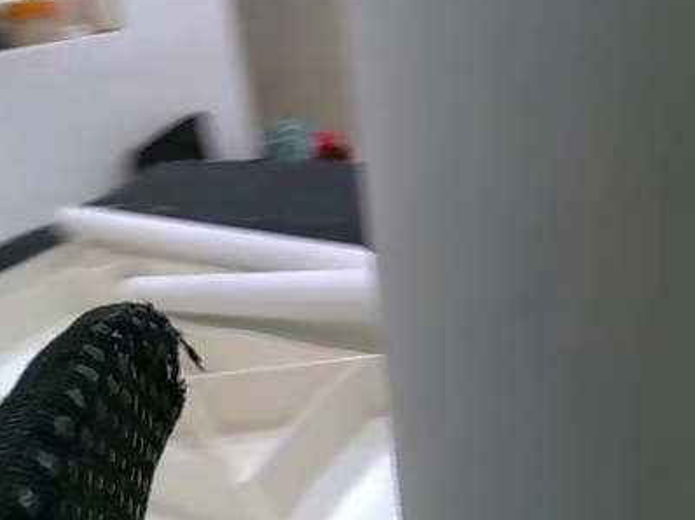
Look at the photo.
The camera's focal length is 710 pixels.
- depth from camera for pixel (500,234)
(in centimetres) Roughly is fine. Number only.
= 5
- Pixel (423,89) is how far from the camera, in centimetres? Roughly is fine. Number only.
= 5
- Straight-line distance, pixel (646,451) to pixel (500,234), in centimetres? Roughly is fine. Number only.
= 2
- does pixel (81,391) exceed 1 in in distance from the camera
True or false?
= True
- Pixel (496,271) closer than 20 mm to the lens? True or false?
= False
